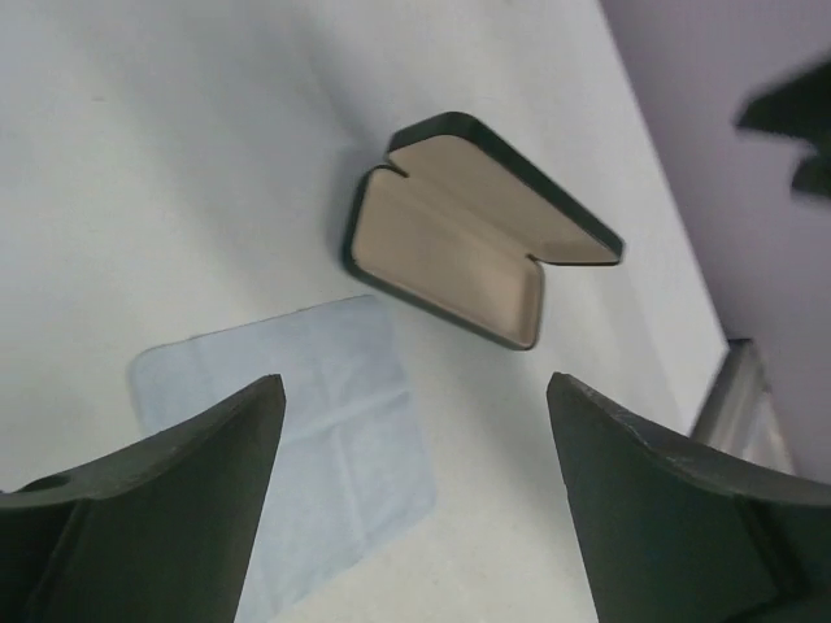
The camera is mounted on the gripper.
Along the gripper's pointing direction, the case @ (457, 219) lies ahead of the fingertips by 19 centimetres.
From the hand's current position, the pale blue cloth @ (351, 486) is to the left.
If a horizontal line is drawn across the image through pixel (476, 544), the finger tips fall above it.
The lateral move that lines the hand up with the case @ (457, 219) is 3 centimetres to the right.
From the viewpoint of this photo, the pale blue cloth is 27 centimetres away.
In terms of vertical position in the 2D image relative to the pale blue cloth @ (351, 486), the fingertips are further up.
